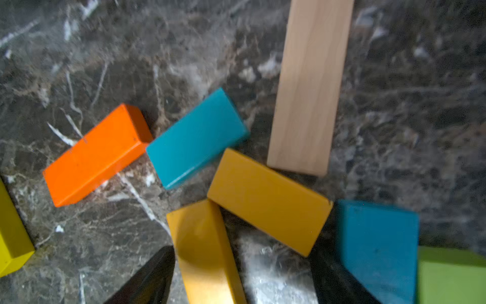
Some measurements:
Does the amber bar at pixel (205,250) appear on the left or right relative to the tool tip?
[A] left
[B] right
[A]
